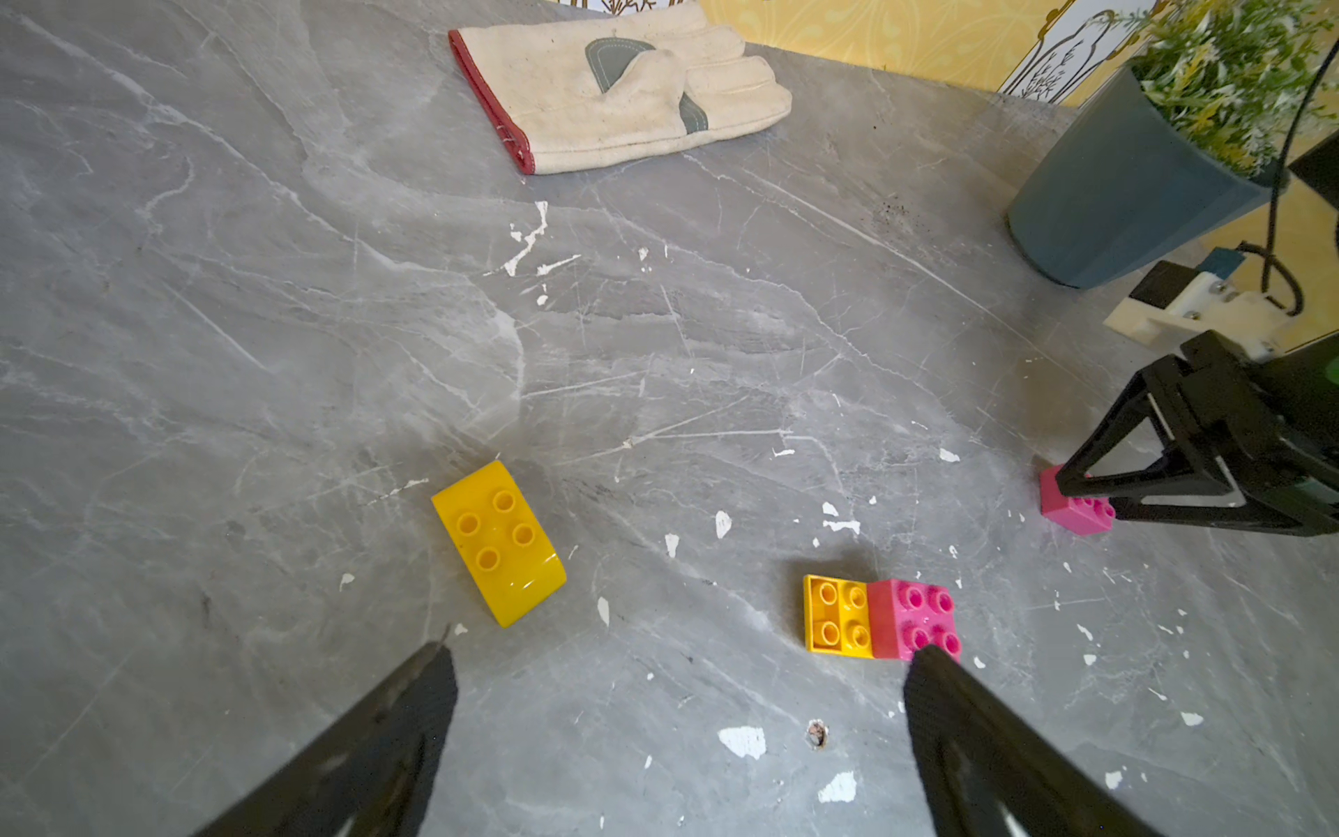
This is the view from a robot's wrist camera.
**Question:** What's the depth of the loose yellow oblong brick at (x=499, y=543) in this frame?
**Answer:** 19.6cm.

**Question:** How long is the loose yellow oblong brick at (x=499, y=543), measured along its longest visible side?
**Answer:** 6.0cm.

